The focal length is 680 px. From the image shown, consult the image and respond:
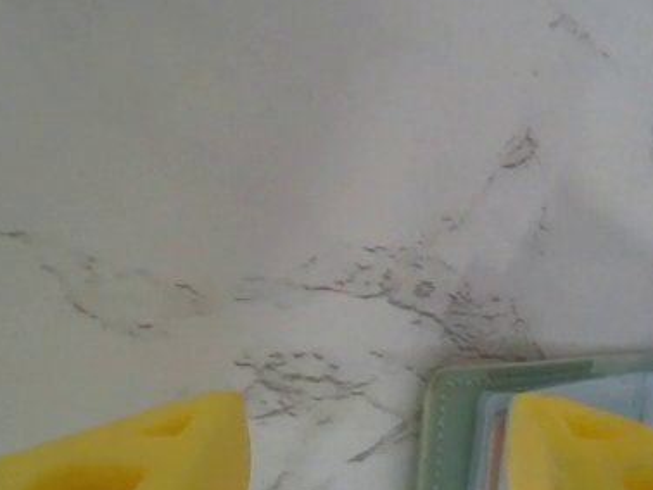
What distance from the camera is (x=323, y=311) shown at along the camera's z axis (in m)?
0.144

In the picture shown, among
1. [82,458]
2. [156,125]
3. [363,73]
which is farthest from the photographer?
[363,73]

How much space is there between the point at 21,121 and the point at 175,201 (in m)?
0.029

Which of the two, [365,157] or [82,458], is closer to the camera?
[82,458]

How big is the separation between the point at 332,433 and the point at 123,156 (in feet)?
0.236

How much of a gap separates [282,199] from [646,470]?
0.087m

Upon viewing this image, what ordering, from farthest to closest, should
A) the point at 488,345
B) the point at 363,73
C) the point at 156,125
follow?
the point at 488,345
the point at 363,73
the point at 156,125

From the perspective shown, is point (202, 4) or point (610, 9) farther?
point (610, 9)

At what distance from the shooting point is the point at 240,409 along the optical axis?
3.54 inches

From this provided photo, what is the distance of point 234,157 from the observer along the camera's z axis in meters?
0.131

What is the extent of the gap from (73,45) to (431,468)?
0.383 feet

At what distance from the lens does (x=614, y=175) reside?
0.187 metres

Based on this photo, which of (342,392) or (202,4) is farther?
(342,392)

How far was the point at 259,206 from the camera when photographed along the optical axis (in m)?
0.135

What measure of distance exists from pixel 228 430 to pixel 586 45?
0.481 ft

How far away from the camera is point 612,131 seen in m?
0.185

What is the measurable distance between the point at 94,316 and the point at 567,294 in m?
0.122

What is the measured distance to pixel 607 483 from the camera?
6.5 centimetres

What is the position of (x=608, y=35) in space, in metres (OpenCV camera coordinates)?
(0.079, -0.059, 0.182)

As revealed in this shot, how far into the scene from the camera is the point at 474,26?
0.518 feet

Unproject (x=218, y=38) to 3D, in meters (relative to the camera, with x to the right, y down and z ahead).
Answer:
(-0.020, -0.039, 0.128)

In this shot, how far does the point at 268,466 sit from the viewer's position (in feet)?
0.459

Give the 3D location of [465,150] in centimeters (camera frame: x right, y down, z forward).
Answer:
(3.3, -2.3, 15.9)
